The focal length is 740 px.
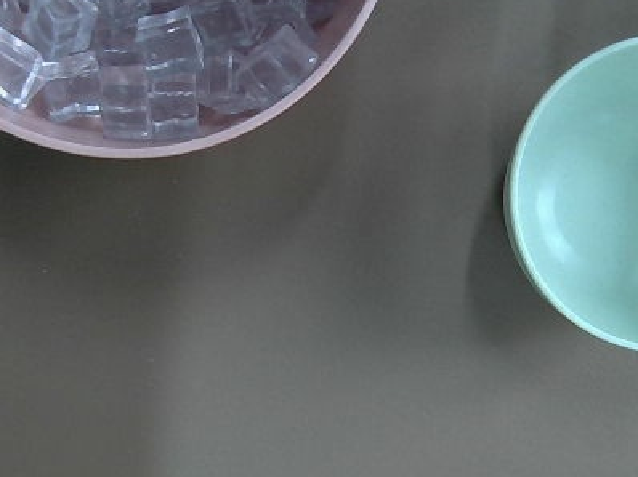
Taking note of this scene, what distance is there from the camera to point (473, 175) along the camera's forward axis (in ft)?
1.23

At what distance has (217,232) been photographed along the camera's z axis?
0.36 m

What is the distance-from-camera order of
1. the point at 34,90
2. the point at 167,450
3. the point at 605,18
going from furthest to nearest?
1. the point at 605,18
2. the point at 167,450
3. the point at 34,90

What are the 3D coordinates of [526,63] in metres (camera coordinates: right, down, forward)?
(0.103, -0.087, 0.380)

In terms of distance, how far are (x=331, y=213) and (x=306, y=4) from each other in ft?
0.33

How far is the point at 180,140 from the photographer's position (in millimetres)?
305

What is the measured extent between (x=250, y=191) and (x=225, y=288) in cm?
4.9

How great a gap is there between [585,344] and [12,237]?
0.943ft

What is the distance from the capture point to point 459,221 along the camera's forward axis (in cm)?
37.2

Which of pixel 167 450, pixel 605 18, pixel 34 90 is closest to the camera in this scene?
pixel 34 90

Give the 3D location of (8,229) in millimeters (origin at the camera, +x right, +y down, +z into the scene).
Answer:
(-149, -4, 351)

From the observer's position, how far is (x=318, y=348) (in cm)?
36.3

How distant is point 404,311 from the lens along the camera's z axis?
0.37 meters

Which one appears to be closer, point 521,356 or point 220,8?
point 220,8

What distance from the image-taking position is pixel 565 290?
1.129 feet

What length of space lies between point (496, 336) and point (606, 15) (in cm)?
17.0

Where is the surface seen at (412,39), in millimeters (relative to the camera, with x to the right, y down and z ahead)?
(46, -98, 375)

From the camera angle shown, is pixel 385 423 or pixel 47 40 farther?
pixel 385 423

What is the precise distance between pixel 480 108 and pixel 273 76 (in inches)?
4.86

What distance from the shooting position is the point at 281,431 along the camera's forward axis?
1.177 feet

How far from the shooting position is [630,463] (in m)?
0.37

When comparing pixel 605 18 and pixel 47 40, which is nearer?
pixel 47 40

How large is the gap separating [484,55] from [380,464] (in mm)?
210
